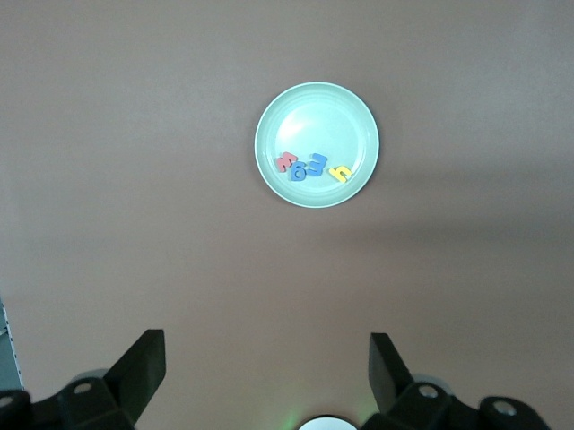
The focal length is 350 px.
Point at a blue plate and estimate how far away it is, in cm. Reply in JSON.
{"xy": [317, 134], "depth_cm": 57.4}
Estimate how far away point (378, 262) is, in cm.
62.2
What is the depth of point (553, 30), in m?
0.519
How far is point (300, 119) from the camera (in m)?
0.569
